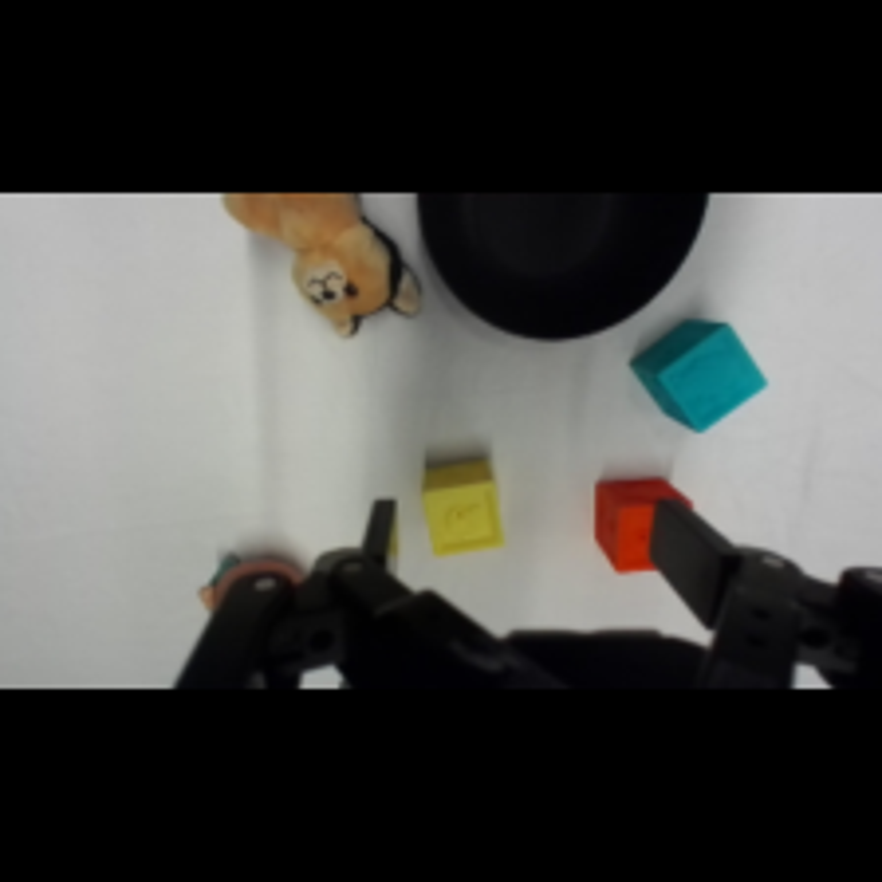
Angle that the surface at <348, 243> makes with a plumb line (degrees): 68
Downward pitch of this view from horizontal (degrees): 73
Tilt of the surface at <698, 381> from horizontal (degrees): 1
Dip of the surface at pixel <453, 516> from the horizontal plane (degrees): 1
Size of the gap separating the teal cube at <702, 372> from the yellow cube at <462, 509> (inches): 5
